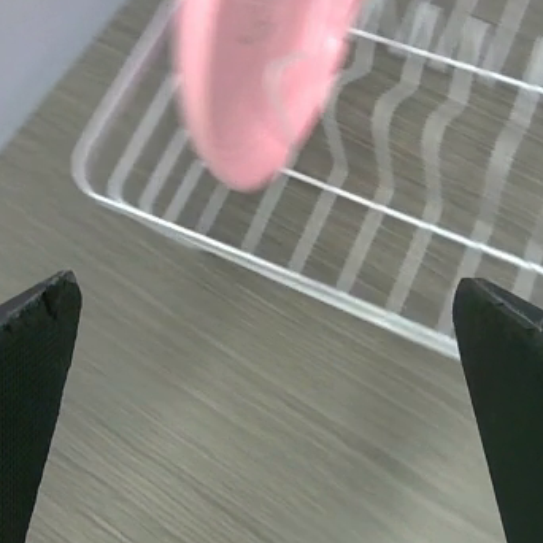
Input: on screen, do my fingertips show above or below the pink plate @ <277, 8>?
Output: Below.
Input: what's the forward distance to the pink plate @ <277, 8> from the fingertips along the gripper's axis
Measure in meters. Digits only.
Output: 0.214
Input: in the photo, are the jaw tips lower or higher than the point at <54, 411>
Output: Higher.
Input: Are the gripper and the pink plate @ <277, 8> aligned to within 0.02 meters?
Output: Nope.
